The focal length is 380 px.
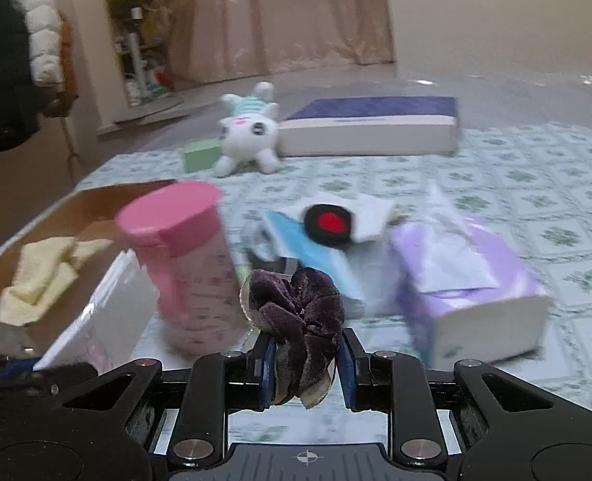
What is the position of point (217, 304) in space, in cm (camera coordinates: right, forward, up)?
(-6.9, 33.3, -5.6)

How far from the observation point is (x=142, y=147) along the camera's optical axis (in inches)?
41.66

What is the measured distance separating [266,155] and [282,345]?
24.28 inches

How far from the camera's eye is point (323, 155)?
0.744 metres

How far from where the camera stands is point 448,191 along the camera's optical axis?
0.534 m

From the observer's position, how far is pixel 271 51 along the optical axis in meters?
2.163

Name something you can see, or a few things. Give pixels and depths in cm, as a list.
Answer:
- purple tissue pack [469, 296]: 24.9 cm
- dark purple velvet scrunchie [300, 308]: 13.7 cm
- white cloth [100, 327]: 22.3 cm

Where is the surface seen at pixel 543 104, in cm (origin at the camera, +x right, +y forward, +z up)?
(68.6, 87.4, 38.2)

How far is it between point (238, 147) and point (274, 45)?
1750 millimetres

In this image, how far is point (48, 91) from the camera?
43.16 inches

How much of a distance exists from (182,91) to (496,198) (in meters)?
2.321

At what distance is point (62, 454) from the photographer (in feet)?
0.160

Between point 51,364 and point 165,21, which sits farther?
point 165,21

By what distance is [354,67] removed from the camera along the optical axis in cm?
197.1

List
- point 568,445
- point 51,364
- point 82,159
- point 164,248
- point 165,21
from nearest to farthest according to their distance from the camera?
1. point 568,445
2. point 51,364
3. point 164,248
4. point 82,159
5. point 165,21

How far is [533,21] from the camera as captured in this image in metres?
1.138

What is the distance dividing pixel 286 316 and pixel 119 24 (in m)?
2.309

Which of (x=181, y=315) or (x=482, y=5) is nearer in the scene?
(x=181, y=315)
